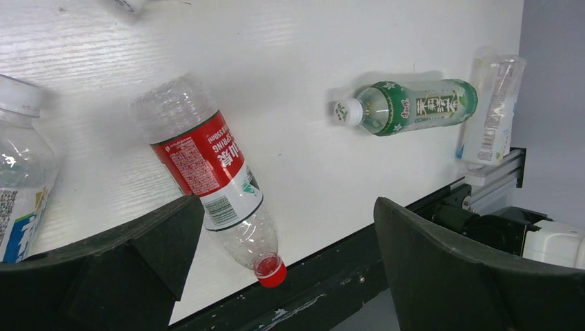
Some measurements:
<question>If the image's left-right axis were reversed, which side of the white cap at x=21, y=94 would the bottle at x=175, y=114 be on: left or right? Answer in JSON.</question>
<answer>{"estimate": "left"}</answer>
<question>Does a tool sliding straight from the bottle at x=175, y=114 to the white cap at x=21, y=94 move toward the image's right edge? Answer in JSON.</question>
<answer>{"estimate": "no"}</answer>
